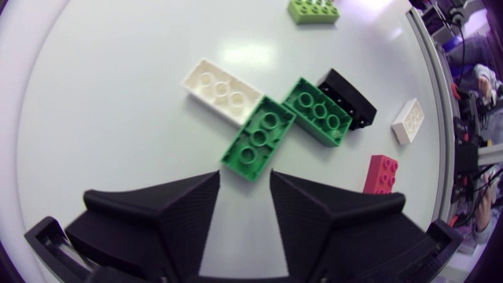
Hey, how wide's the white brick at (222, 89)?

Looks like 33mm.

The black brick at (348, 99) and the green brick at (258, 139): distance?

I get 88mm.

What's the distance to the green brick at (258, 139) from the camera position?

That's 139mm.

In this picture, how far from the camera is the black brick at (348, 99)?

The depth is 137mm.

